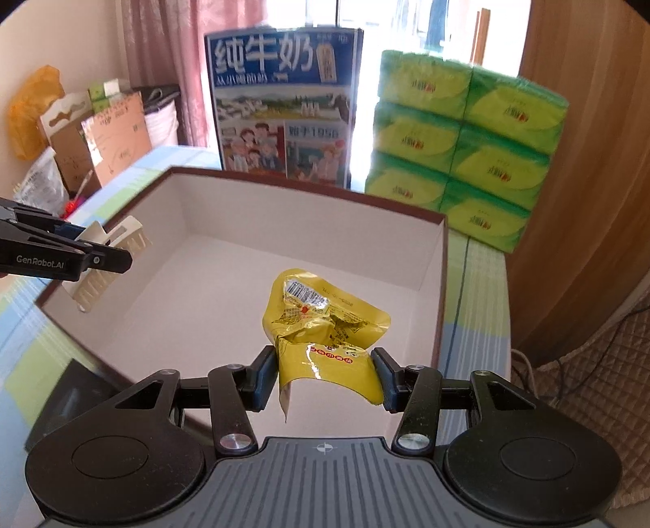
**is the spot at pixel (495, 109) nearer to camera compared to the spot at pixel (317, 111)**
yes

**i need the depth for the spot at pixel (341, 143)**
0.433 meters

**Give me the direct distance from the spot at pixel (215, 348) to the spot at pixel (408, 60).**
0.437 meters

**Please determine how far apart the spot at pixel (443, 357) and the spot at pixel (341, 143) are.**
0.337 meters

**Depth to the spot at pixel (408, 60), please.**
0.320 meters

**Checking: how far is the spot at pixel (443, 357) from my camera right now?**
0.310 meters

**Who's farther from the camera here, the spot at pixel (570, 180) or the spot at pixel (215, 348)?**
the spot at pixel (570, 180)

